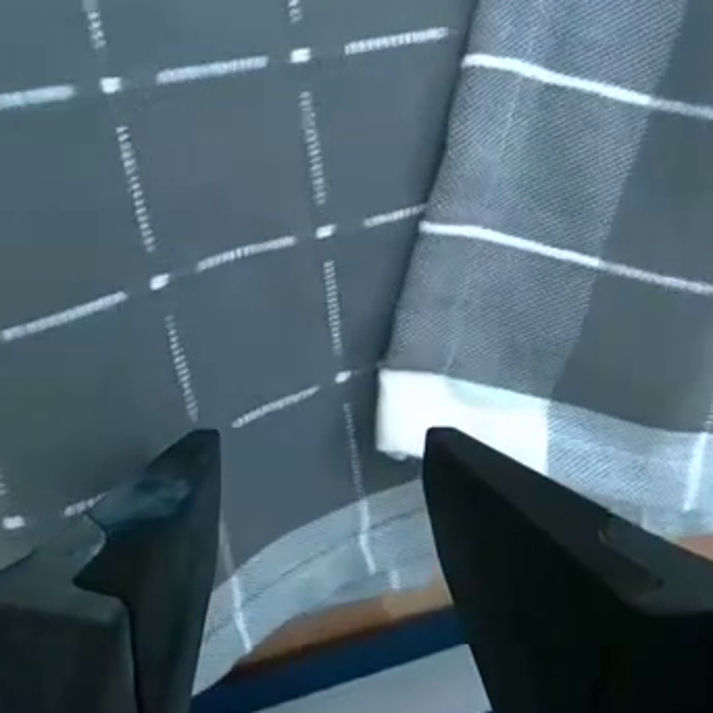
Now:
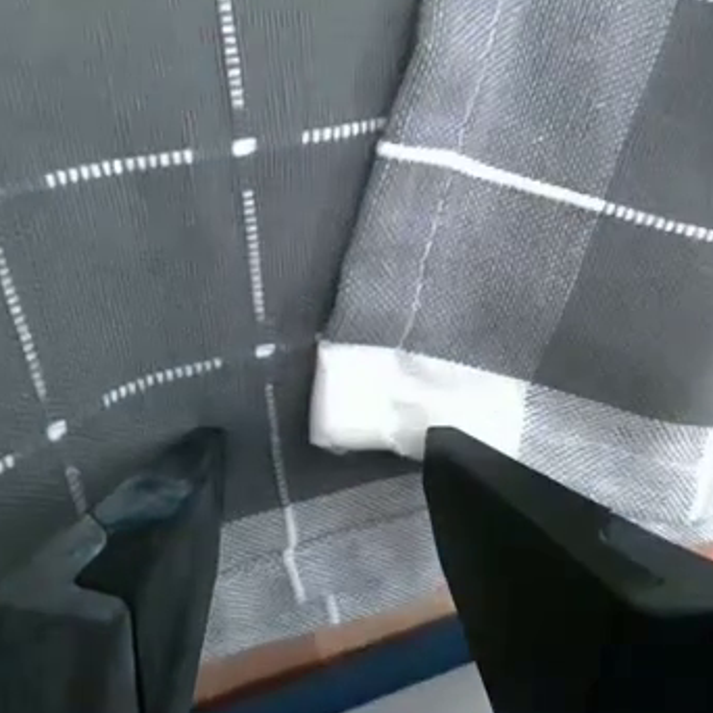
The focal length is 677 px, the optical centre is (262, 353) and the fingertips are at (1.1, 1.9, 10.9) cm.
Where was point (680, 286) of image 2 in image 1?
[665, 323]
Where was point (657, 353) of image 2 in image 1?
[650, 375]
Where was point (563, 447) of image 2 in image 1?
[580, 451]
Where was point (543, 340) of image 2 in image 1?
[558, 367]
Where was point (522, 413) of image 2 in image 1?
[546, 425]
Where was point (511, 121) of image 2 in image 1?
[523, 203]
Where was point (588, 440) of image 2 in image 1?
[600, 445]
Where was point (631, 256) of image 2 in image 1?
[625, 301]
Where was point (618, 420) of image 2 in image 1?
[622, 428]
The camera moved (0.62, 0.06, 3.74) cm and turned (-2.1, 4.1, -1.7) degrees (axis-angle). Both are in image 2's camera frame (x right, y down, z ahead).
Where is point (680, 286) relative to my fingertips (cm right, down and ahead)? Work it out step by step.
In image 1: (665, 323)
Lens distortion: small
Corrected for the turn = (665, 323) rotated by (2.1, -4.1, 1.7) degrees = (604, 311)
Disparity in x = 604 − 680 = -76 px
Pixels from centre = 604 − 262 = 342 px
Depth = (focal length × move right − pixels from centre × move ahead) / disparity = (677 × 0.62 − 342 × 3.74) / (-76) = (419.74 − 1279.08) / (-76) = -859.34 / (-76) = 11.3 cm
Right of the camera = (x − centre x) × depth / focal length = (680 − 262) × 11.3 / 677 = 7.0 cm
Down from the camera = (y − centre y) × depth / focal length = (286 − 353) × 11.3 / 677 = -1.1 cm
Offset = (right, down, depth) − fingertips = (7.0, -1.1, 11.3) − (1.1, 1.9, 10.9) = (5.9, -3.0, 0.4) cm
Between the fingers? no
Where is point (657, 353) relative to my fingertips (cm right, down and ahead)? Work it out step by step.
In image 1: (650, 375)
Lens distortion: small
Corrected for the turn = (650, 375) rotated by (2.1, -4.1, 1.7) degrees = (587, 360)
Disparity in x = 587 − 657 = -70 px
Pixels from centre = 587 − 262 = 325 px
Depth = (focal length × move right − pixels from centre × move ahead) / disparity = (677 × 0.62 − 325 × 3.74) / (-70) = (419.74 − 1215.5) / (-70) = -795.76 / (-70) = 11.4 cm
Right of the camera = (x − centre x) × depth / focal length = (657 − 262) × 11.4 / 677 = 6.7 cm
Down from the camera = (y − centre y) × depth / focal length = (353 − 353) × 11.4 / 677 = 0.0 cm
Offset = (right, down, depth) − fingertips = (6.7, 0.0, 11.4) − (1.1, 1.9, 10.9) = (5.6, -1.9, 0.5) cm
Between the fingers? no
